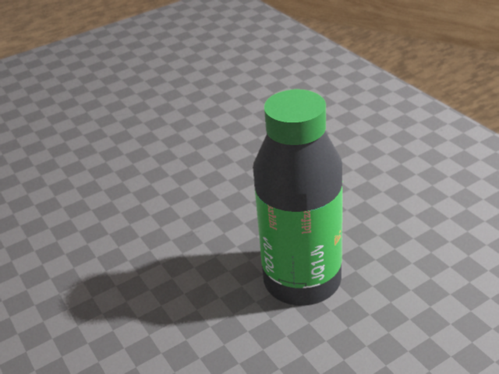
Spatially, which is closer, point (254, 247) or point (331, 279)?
point (331, 279)

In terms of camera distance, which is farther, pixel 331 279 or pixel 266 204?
pixel 331 279

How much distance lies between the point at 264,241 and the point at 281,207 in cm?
3.5

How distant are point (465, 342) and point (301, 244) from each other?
0.102 meters

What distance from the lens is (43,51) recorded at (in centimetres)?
66.6

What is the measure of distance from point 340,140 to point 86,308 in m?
0.225

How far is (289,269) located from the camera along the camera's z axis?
1.216 ft

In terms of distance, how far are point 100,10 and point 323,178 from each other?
2.862 m

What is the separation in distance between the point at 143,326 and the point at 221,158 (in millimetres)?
161

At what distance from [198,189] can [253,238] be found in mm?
65

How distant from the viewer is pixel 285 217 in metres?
0.347

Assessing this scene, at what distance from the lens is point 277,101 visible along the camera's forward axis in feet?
1.096

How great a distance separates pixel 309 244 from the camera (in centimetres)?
35.7

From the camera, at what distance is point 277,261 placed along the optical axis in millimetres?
371

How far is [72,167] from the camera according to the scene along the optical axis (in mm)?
510

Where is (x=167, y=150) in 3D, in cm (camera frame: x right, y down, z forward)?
(-6.3, -2.8, 51.8)

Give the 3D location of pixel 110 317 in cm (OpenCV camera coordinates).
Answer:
(-8.0, 7.6, 39.2)

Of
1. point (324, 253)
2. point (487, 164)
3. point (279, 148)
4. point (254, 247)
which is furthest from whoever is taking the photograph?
point (487, 164)

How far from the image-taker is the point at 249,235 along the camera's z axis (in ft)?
1.432

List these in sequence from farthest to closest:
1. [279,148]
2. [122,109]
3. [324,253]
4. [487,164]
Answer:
[122,109] > [487,164] > [324,253] > [279,148]

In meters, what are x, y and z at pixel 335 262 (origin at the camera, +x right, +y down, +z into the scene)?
(0.048, 0.042, 0.379)

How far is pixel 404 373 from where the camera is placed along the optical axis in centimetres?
34.7

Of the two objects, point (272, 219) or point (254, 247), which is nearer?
point (272, 219)
